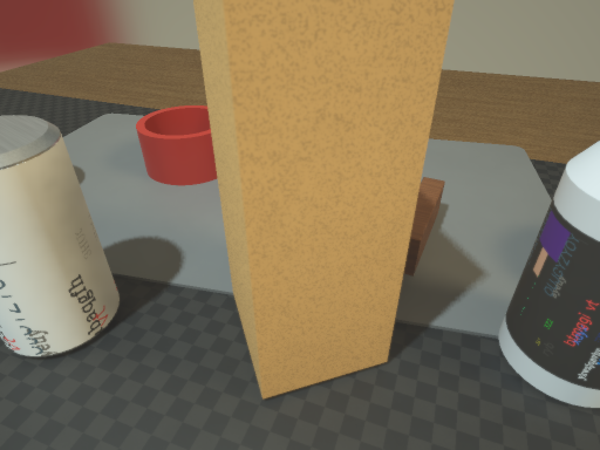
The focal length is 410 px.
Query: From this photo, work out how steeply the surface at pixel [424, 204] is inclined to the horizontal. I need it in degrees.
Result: 0 deg.
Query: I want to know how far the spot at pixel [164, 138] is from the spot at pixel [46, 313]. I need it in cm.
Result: 19.7 cm.
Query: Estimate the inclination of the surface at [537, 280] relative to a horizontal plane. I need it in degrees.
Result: 90 deg.
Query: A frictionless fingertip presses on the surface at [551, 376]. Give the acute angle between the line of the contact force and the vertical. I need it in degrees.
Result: 89 deg.
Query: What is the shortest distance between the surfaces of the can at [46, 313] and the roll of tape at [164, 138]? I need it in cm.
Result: 13.6 cm.
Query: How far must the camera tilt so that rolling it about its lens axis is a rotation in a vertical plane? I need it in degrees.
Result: 35 deg.
